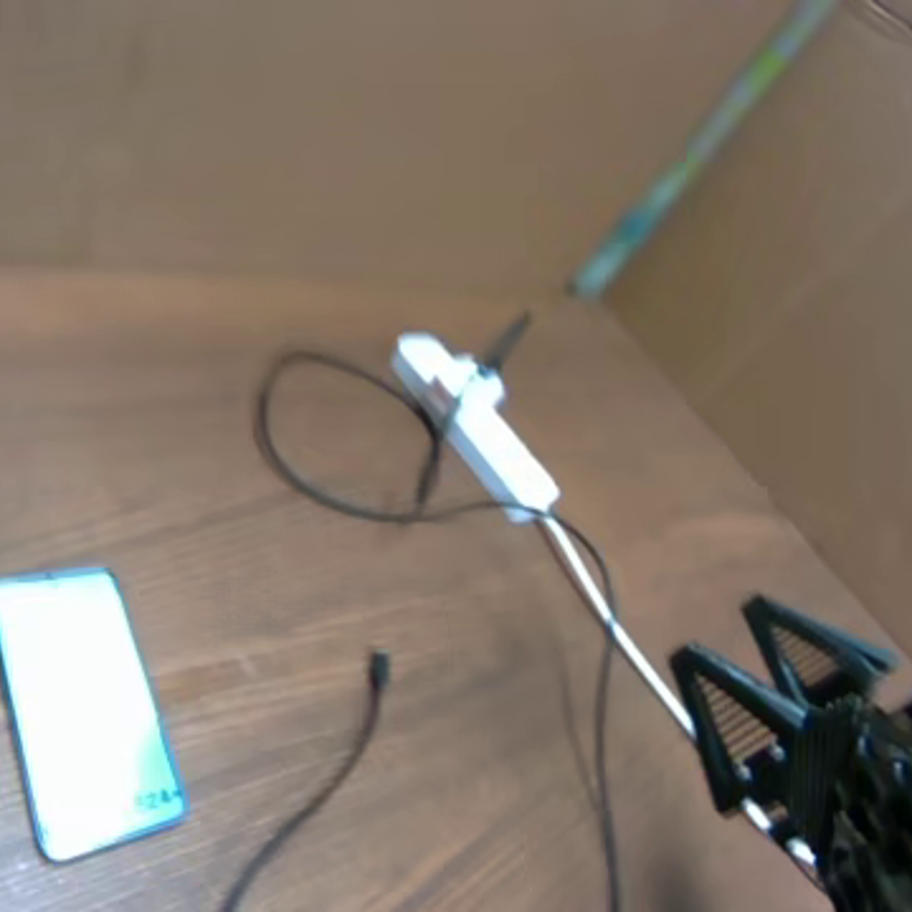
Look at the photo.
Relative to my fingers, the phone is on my left.
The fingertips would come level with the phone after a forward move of twenty-five centimetres.
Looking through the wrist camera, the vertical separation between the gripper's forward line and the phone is twenty-six centimetres down.
